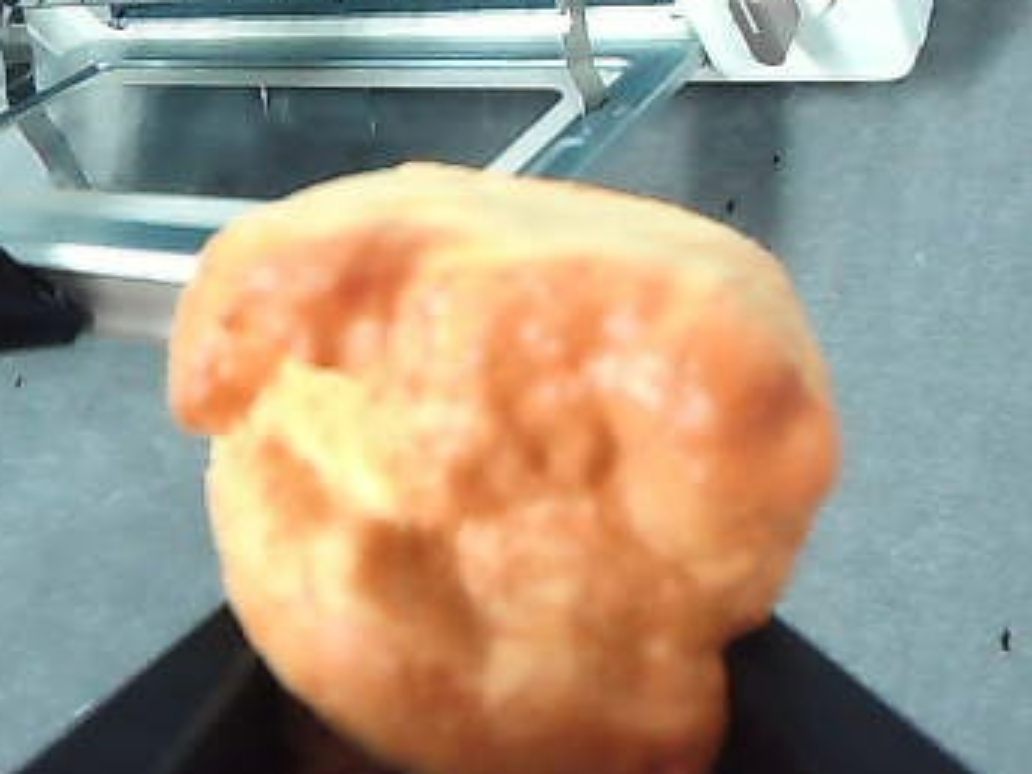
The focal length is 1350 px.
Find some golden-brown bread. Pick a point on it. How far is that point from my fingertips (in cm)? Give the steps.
Where the fingertips would meet: at (493, 611), depth ≈ 12.3 cm
Golden-brown bread: at (523, 424), depth ≈ 8.9 cm
Forward = object depth − fingertip depth = 8.9 − 12.3 = -3.4 cm
Right of the fingertips ≈ 0.2 cm
Down from the fingertips ≈ -2.1 cm
Distance = √(forward² + right² + down²) = √((-3.4)² + 0.2² + (-2.1)²) = 4.0 cm
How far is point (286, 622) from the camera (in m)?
0.09
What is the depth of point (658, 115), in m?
0.48
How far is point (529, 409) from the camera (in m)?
0.09
